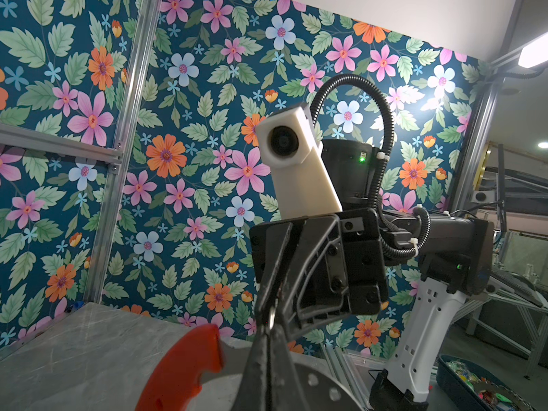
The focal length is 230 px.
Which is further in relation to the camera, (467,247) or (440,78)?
(440,78)

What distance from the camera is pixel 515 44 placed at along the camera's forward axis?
0.728 meters

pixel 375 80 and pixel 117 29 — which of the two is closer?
pixel 117 29

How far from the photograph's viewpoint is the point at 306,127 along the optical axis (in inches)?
6.16

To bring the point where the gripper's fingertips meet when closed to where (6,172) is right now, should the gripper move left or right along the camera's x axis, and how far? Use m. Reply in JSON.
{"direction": "left", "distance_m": 0.467}

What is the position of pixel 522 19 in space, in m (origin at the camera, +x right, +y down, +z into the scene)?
(0.765, -0.534, 0.727)

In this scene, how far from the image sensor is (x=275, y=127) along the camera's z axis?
0.153 meters

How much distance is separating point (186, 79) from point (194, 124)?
122 mm

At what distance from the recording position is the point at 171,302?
0.714 metres

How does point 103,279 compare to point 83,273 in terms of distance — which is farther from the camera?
point 103,279

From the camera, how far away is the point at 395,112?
0.713m

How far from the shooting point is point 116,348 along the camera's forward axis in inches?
20.35

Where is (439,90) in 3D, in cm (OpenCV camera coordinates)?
(51.0, -33.1, 71.7)

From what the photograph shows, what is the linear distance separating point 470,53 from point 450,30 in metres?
0.090

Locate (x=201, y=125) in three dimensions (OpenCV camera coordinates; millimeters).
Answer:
(-216, -221, 685)

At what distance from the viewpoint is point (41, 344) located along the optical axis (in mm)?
470

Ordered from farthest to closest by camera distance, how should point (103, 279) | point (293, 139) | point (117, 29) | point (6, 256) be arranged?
point (103, 279), point (117, 29), point (6, 256), point (293, 139)

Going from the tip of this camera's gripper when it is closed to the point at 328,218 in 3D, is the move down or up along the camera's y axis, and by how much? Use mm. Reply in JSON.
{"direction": "up", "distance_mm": 43}

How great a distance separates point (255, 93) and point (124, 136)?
0.393 m

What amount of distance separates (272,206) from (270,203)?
0.012 meters

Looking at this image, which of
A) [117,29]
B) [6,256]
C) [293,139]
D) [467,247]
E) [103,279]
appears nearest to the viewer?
[293,139]

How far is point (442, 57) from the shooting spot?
0.711m

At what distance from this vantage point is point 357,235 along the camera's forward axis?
175 mm

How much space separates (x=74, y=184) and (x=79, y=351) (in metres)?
0.351

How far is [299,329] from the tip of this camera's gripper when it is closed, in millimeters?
34

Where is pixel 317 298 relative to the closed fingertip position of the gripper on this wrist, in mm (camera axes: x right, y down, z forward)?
(32, 7, 63)

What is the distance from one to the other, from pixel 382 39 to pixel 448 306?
2.280 feet
